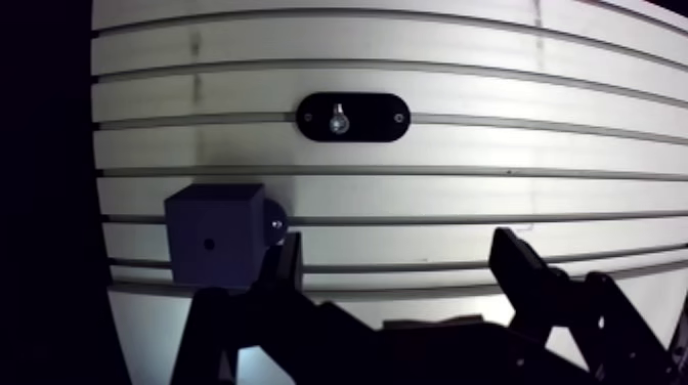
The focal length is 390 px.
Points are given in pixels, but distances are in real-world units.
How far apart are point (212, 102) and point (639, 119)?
1.596ft

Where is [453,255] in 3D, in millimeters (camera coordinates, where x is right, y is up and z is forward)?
(128, -61, 390)

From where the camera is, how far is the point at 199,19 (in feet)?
1.13

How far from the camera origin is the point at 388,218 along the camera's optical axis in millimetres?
388

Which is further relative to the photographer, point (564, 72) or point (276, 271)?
point (564, 72)

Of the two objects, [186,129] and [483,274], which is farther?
[483,274]

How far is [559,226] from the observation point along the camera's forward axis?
1.265 ft

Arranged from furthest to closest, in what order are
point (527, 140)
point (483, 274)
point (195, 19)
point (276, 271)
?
point (483, 274), point (527, 140), point (195, 19), point (276, 271)

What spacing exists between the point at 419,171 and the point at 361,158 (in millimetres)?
59

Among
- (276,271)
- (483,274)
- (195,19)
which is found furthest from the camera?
(483,274)

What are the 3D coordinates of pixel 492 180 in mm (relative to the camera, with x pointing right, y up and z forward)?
(166, 16, 374)

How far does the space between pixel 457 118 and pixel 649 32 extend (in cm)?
30.3

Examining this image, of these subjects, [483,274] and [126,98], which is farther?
[483,274]

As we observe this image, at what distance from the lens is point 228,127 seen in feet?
1.18

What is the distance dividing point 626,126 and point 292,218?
1.319ft

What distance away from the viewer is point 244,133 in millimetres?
362

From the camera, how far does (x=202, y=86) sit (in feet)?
1.16

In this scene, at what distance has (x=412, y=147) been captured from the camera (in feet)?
1.21

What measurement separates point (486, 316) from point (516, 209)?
0.12 meters

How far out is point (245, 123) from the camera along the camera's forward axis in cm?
36.0

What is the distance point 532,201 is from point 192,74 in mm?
370

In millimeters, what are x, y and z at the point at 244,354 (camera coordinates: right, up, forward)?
(-94, -175, 403)

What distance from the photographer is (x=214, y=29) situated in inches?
13.39
